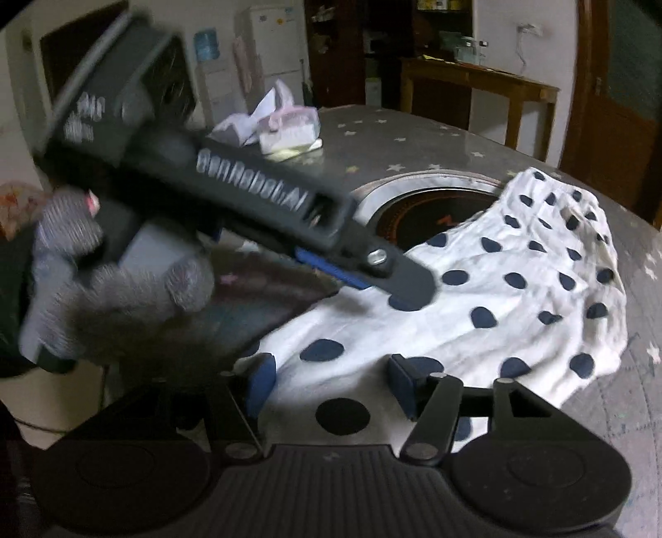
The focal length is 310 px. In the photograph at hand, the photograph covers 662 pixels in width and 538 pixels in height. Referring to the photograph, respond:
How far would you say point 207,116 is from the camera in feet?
9.460

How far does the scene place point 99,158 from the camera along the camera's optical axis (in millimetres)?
87

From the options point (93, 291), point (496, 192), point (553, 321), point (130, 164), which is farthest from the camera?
point (496, 192)

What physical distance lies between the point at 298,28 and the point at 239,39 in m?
0.698

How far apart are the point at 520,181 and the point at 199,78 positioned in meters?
3.574

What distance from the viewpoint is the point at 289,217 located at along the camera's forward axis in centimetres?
9.8

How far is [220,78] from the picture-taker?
8.737ft

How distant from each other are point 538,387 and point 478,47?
2.086 metres

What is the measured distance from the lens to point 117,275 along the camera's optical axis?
10.8 cm

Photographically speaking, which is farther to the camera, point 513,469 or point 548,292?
point 548,292

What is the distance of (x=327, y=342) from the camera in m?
0.170

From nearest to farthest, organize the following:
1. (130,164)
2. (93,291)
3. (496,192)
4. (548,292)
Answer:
1. (130,164)
2. (93,291)
3. (548,292)
4. (496,192)

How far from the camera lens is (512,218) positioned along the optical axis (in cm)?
27.7

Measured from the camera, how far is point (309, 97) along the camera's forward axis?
10.299ft

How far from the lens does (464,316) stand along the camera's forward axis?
192 millimetres

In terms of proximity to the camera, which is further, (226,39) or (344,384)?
(226,39)

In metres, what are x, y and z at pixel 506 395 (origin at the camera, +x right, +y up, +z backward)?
(0.051, -0.032, -0.075)

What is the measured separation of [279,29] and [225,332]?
11.389 ft

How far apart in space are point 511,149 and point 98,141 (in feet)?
2.023

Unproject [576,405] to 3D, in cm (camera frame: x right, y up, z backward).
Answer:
(15.9, -7.6, -13.8)

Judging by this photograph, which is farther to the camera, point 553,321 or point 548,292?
point 548,292

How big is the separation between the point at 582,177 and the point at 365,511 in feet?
8.075

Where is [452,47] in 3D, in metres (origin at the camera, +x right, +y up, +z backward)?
(0.926, 1.817, -1.660)
